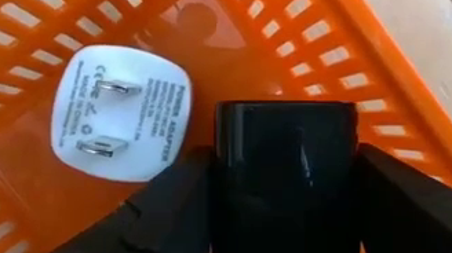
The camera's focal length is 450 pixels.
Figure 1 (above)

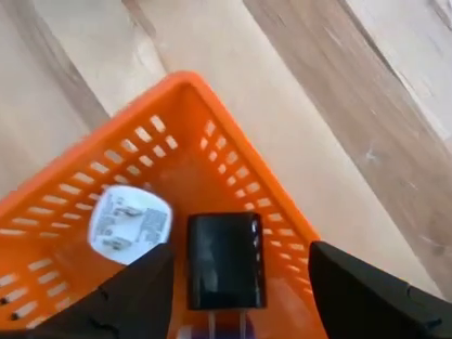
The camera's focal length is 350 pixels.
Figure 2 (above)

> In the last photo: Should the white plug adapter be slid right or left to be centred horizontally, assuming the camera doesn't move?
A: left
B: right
B
